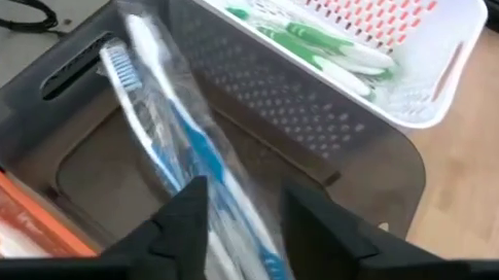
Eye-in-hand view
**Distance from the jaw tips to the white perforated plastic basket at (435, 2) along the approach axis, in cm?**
about 17.4 centimetres

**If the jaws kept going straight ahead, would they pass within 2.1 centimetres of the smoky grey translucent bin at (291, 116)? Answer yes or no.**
no

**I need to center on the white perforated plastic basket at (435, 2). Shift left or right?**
right

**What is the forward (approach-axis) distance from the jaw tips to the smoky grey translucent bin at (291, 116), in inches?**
about 5.0 inches

